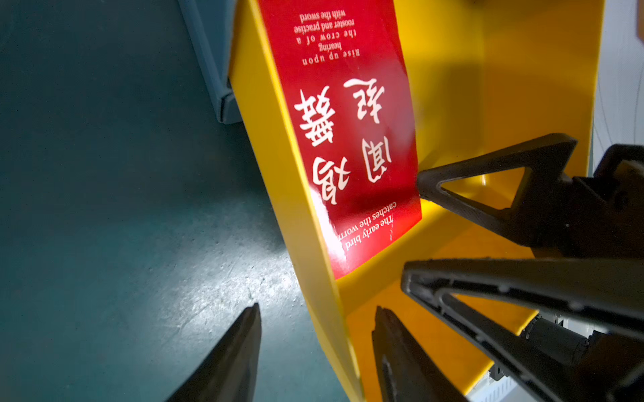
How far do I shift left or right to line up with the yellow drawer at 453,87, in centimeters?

9.6 centimeters to the right

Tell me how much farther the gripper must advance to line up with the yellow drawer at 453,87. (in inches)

4.5 inches

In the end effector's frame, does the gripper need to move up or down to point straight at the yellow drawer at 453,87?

up

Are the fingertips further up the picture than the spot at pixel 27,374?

yes

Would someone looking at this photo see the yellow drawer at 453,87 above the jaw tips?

yes

